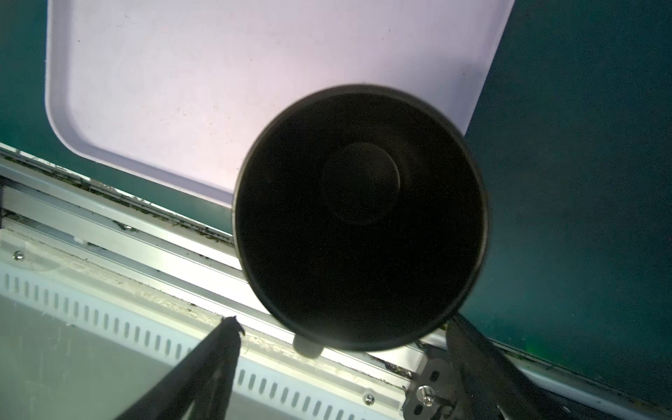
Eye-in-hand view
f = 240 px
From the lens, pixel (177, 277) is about 216 mm away.
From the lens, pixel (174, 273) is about 215 mm away.
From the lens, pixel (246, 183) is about 85 mm away.
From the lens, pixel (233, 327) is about 85 mm away.
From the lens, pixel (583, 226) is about 171 mm away.
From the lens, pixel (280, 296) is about 88 mm away.
